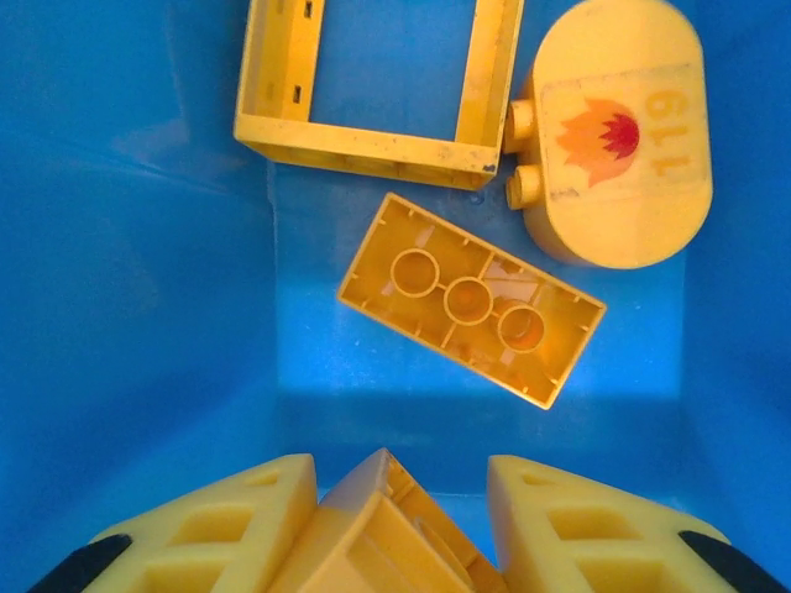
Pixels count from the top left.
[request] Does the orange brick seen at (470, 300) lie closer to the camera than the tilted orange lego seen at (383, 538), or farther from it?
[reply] farther
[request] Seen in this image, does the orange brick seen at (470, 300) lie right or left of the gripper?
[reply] right
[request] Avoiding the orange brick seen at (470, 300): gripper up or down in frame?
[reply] down
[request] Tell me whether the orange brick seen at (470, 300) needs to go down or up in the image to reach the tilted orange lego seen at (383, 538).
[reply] down
